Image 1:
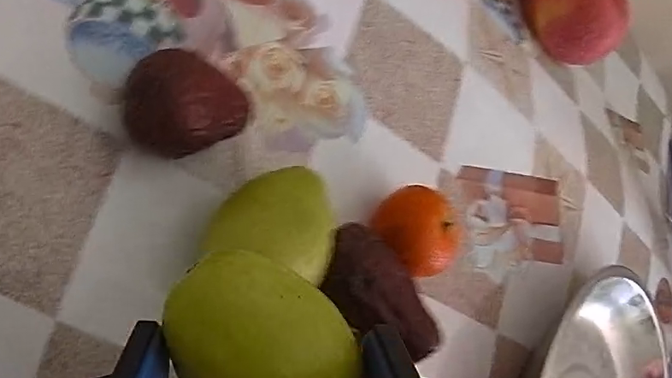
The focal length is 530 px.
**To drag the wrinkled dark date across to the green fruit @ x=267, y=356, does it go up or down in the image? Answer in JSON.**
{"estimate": "down"}

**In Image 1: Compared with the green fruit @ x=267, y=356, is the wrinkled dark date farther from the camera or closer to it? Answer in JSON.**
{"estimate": "farther"}

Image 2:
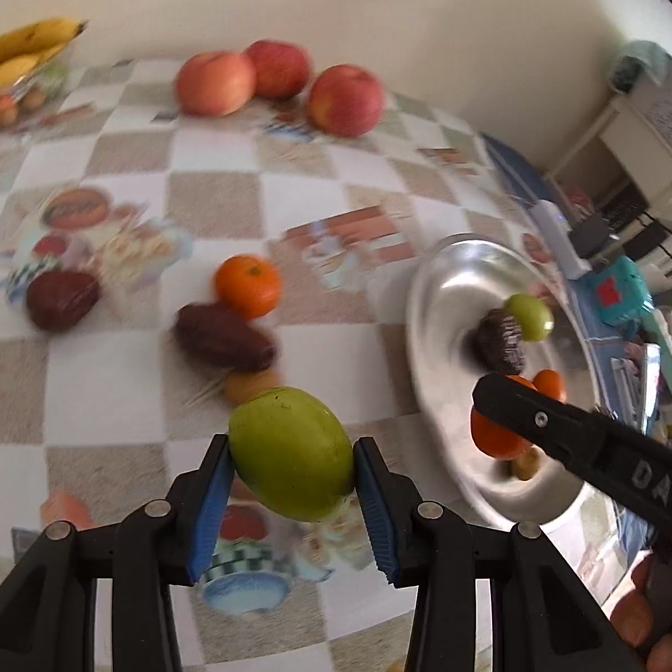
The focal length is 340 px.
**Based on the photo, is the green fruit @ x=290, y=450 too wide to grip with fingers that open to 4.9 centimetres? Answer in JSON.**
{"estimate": false}

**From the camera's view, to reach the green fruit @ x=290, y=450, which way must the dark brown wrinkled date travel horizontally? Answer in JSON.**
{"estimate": "right"}

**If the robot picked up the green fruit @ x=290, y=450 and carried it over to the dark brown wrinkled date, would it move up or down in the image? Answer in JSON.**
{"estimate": "up"}

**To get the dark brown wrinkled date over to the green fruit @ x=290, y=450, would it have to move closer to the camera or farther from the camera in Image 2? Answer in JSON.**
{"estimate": "closer"}

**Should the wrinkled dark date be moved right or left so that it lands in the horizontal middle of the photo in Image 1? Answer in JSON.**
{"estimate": "right"}

